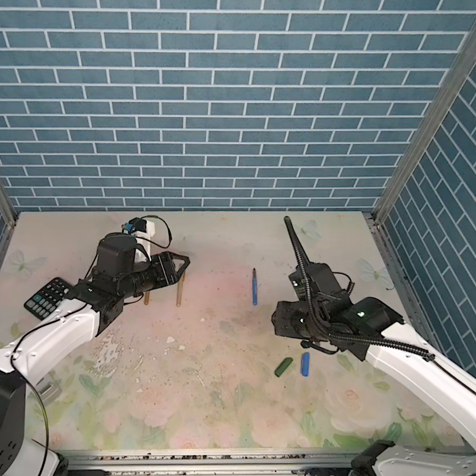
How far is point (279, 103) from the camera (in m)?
0.974
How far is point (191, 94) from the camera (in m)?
0.960
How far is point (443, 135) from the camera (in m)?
0.985
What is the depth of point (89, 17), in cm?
82.1
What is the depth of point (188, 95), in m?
0.959
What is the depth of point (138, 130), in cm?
103.3
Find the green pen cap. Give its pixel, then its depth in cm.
(286, 363), 91.9 cm
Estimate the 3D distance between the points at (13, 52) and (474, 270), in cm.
115.2
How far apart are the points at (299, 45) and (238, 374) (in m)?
0.765
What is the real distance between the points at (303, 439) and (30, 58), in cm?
104.1
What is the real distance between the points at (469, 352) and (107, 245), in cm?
86.3
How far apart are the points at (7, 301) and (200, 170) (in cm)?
65.5
